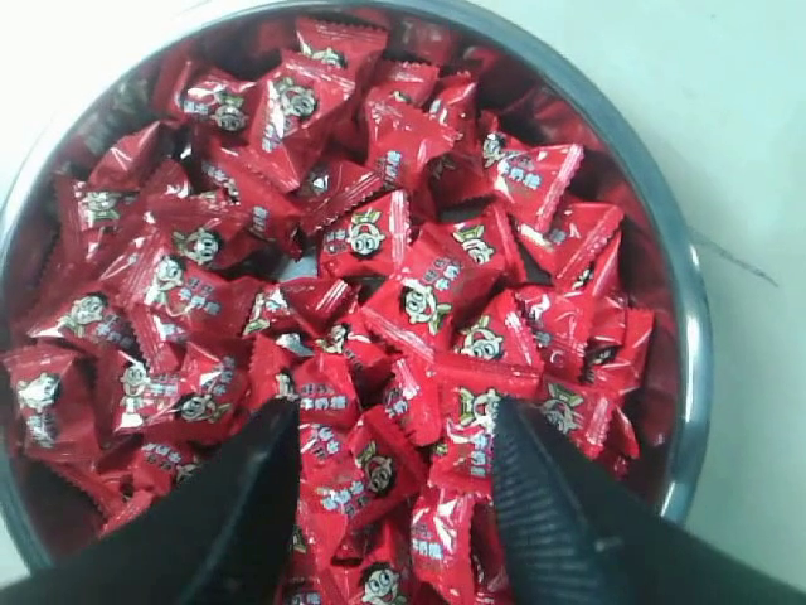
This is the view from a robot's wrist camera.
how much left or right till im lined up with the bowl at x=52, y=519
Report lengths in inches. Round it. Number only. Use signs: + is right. -5
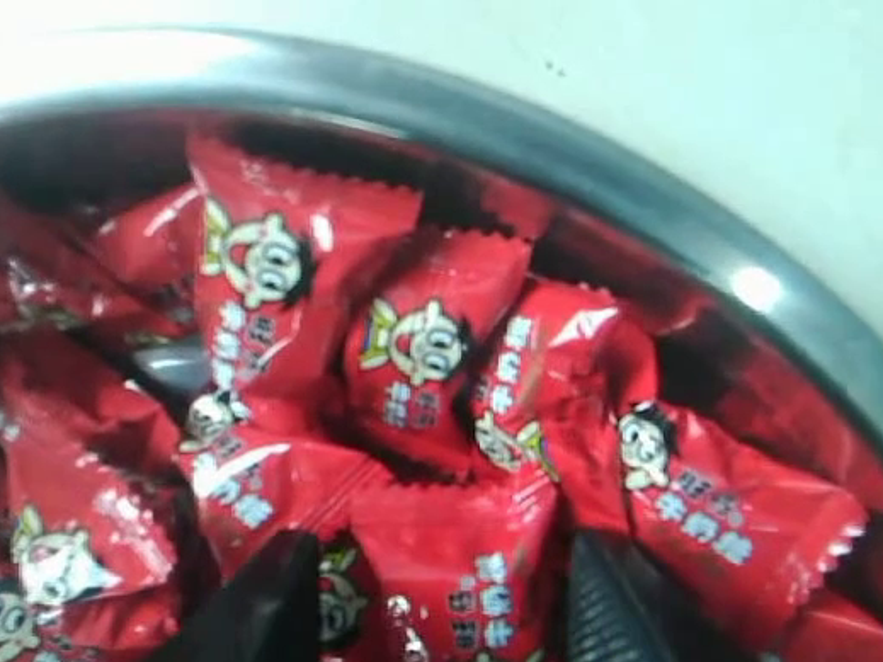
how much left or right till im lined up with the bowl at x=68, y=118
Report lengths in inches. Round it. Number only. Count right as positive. -2
